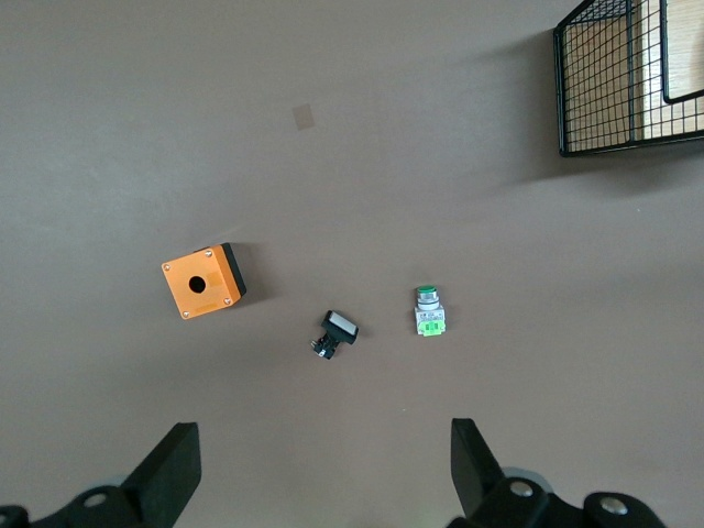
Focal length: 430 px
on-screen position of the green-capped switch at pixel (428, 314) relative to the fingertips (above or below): Above
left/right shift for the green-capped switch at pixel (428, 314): Right 4.2 inches
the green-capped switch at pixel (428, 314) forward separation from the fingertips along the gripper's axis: 16.1 inches
